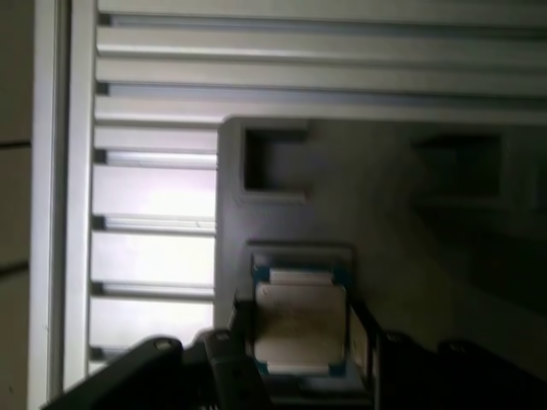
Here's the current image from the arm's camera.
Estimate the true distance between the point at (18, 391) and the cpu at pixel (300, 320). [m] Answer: ~1.429 meters
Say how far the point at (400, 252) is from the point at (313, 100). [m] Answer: ~0.100 meters
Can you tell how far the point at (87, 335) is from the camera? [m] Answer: ~0.202 meters
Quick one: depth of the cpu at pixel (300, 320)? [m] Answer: ~0.156 meters
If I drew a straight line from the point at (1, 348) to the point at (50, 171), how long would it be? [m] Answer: ~1.329 meters
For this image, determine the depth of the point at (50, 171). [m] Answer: ~0.197 meters
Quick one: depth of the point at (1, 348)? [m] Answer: ~1.138 meters
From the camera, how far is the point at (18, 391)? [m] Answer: ~1.132 meters
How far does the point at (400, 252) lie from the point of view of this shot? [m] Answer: ~0.190 meters
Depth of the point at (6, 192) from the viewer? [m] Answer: ~1.195 meters
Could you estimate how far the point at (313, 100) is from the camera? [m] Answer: ~0.196 meters
